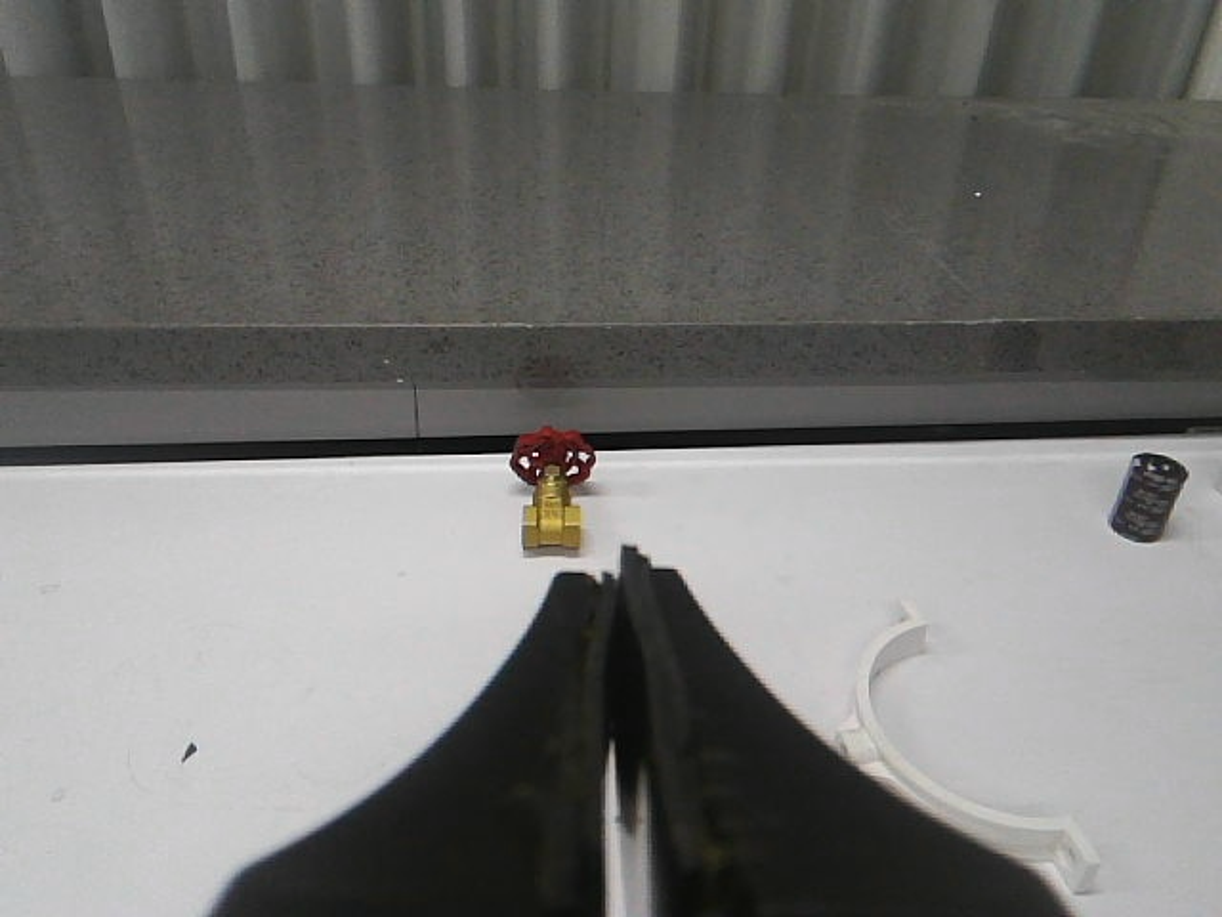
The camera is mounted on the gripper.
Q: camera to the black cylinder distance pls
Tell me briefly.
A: Its depth is about 20.9in.
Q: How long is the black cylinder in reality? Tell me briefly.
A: My estimate is 2.1in.
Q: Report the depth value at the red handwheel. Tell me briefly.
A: About 21.9in.
